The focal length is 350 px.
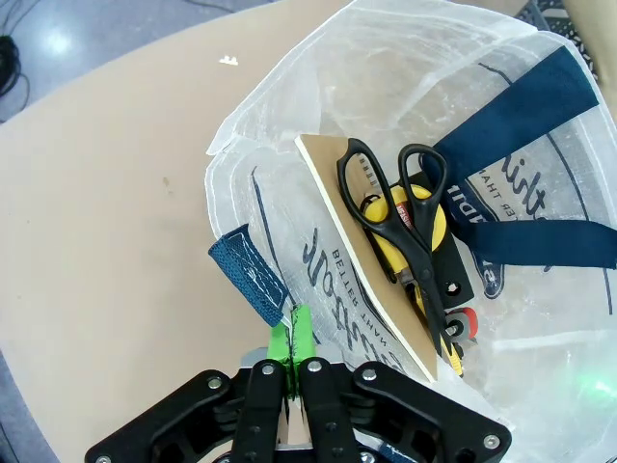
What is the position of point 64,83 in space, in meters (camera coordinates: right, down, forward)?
(-1.076, -0.675, 1.169)

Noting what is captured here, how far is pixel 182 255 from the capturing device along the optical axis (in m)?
0.34

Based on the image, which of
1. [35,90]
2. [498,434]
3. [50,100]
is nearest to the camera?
[498,434]

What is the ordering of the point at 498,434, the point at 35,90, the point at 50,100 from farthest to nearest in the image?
the point at 35,90
the point at 50,100
the point at 498,434

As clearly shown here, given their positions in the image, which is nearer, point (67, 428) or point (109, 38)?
point (67, 428)

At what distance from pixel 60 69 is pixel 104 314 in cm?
148.0

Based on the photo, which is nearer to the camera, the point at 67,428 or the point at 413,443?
the point at 413,443

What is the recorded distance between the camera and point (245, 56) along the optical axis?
1.151ft

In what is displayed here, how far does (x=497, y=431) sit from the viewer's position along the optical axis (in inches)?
2.82

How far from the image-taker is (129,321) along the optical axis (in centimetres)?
33.8

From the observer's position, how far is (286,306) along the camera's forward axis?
145mm

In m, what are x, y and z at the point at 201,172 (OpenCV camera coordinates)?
(-0.110, -0.067, 0.347)

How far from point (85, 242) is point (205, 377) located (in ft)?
1.05

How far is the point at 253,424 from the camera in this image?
0.08 meters

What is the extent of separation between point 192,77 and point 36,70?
1534mm

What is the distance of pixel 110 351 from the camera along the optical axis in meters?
0.34

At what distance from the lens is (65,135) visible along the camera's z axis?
329 mm

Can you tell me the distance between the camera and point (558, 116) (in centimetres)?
14.2

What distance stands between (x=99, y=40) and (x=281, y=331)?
165.6 centimetres

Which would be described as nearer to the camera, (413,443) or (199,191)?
(413,443)

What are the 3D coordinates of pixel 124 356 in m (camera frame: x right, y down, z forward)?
(-0.204, 0.133, 0.337)

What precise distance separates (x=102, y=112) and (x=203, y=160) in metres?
0.14

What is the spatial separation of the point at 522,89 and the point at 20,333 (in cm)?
54.8
